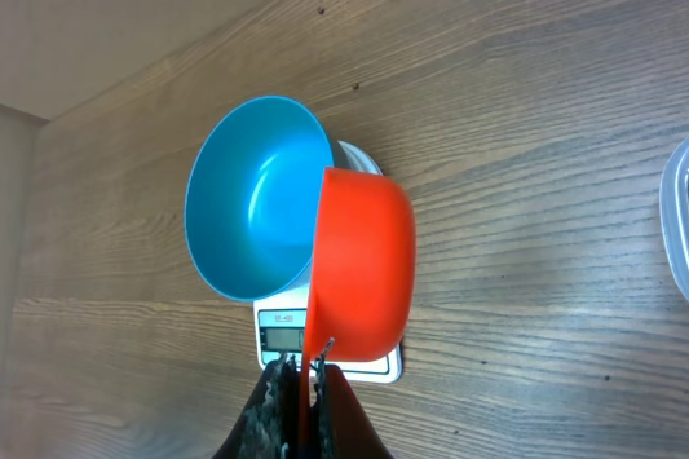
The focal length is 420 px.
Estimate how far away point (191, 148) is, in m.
0.568
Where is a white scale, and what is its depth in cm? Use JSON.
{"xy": [281, 310], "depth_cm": 40.6}
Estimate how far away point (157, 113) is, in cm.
63.5
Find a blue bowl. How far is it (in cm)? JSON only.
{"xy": [265, 154], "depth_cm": 40.6}
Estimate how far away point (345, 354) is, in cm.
10.6
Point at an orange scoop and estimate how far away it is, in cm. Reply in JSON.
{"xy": [363, 237], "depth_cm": 10.1}
